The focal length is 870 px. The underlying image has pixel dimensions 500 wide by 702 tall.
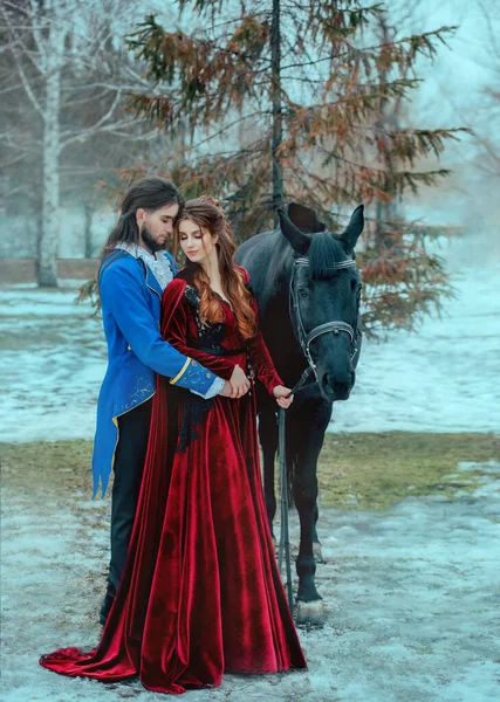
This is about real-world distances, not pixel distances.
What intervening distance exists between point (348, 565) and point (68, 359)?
350 inches

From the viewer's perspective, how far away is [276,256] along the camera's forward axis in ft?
13.0

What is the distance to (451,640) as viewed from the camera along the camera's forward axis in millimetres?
3891

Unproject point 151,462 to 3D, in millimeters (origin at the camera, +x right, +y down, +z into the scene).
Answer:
(-369, 420, 3252)

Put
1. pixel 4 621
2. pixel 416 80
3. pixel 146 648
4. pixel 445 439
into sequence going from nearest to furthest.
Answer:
pixel 146 648 < pixel 4 621 < pixel 416 80 < pixel 445 439

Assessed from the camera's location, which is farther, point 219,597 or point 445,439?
point 445,439

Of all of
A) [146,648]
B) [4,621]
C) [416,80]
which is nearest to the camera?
[146,648]

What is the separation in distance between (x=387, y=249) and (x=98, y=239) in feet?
62.4

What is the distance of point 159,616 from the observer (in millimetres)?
3189

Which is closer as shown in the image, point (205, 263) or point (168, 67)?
point (205, 263)

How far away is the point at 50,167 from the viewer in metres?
18.1

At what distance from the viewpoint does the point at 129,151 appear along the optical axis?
20.1 meters

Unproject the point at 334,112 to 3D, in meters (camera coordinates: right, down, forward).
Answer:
(0.65, -1.82, 6.63)

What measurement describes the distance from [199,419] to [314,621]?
135cm

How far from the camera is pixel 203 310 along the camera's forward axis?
3.17 meters

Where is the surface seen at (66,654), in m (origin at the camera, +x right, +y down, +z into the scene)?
(-0.75, 1.23, 3.52)

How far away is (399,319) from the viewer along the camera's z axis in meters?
7.89

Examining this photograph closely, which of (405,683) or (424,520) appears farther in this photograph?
(424,520)

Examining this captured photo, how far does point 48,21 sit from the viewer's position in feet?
58.6

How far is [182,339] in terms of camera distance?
320cm

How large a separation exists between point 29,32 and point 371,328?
1357 cm

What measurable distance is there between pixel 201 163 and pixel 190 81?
0.75 metres

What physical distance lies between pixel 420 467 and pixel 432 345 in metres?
7.36
